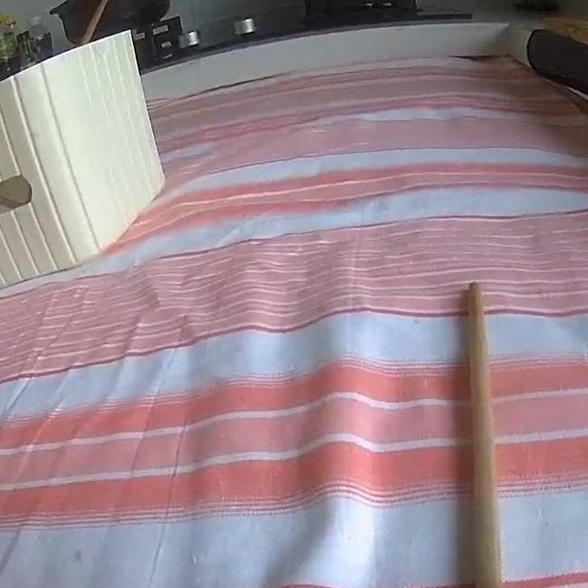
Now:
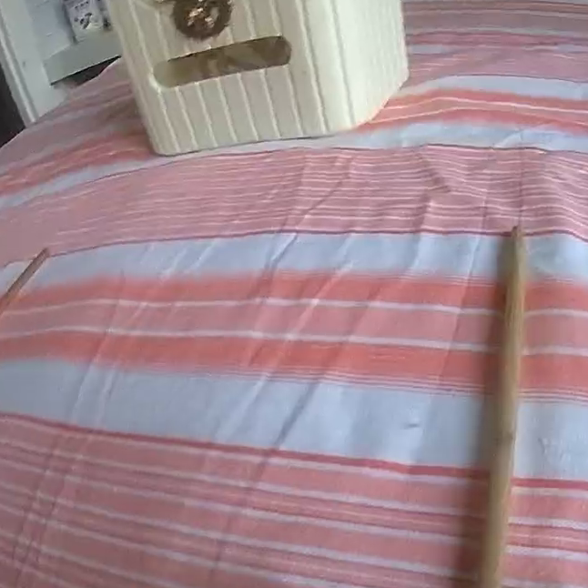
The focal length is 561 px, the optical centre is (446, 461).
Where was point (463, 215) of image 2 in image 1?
[165, 330]
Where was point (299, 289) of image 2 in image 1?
[21, 437]
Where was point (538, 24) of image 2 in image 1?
[309, 101]
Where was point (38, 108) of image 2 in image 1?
out of view
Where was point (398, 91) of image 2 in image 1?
[148, 204]
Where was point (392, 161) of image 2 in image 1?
[120, 284]
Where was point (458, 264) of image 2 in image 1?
[149, 384]
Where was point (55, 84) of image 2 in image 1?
out of view
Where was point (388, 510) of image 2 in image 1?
out of view
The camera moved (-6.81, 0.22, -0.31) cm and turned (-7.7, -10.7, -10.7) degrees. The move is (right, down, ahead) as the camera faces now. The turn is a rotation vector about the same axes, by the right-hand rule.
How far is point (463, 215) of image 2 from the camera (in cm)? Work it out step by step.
In image 1: (165, 330)
Lens distortion: too large to triangulate
Depth by eye ≈ 21.2 cm
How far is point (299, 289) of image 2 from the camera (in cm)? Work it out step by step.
In image 1: (21, 437)
Lens distortion: too large to triangulate
Depth by eye ≈ 19.2 cm
